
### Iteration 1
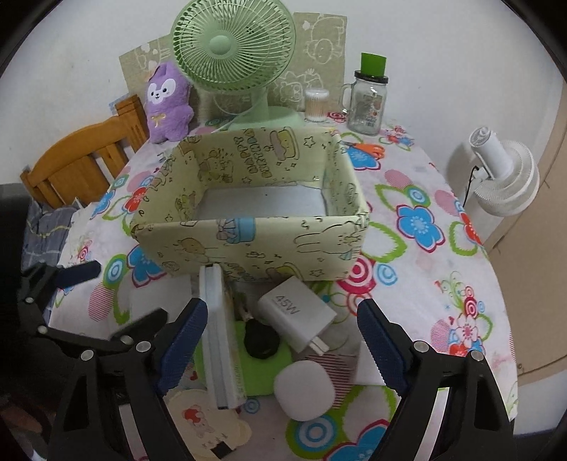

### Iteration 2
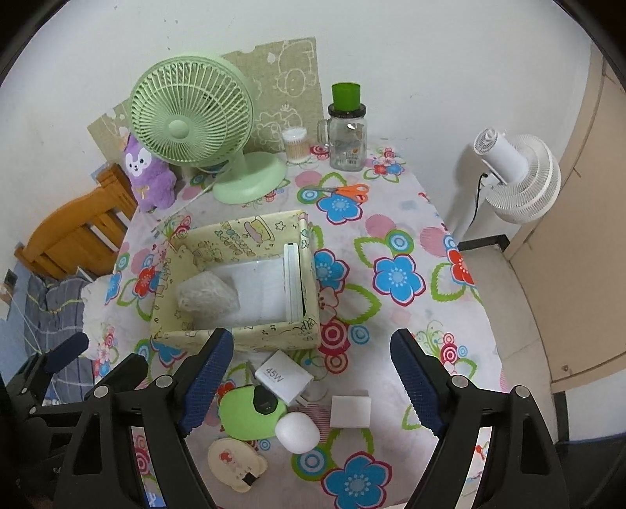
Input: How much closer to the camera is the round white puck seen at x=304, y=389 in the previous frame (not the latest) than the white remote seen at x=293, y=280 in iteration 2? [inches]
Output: 6.1 in

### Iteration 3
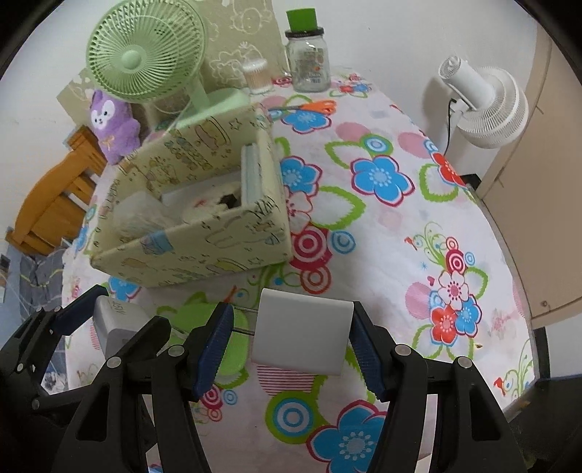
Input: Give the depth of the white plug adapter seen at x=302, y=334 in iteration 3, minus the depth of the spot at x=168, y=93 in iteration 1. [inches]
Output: -10.6 in
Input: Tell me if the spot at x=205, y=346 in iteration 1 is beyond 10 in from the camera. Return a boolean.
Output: false
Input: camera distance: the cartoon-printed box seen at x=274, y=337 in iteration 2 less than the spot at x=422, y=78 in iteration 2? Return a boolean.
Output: true
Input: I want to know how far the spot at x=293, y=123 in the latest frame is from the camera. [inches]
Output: 12.9 in
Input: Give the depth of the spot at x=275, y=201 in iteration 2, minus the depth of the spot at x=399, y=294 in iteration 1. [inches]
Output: 9.8 in
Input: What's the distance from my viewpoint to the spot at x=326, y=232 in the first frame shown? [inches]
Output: 6.0 in
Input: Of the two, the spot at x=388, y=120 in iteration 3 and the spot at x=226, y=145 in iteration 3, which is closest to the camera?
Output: the spot at x=226, y=145 in iteration 3
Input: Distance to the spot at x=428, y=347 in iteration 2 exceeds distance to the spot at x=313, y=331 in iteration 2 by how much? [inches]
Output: 1.7 in
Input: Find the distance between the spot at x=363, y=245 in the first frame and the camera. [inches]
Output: 9.7 in
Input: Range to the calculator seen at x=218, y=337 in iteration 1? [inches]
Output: 5.8 in
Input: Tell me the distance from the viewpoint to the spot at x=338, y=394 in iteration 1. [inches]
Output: 6.2 in
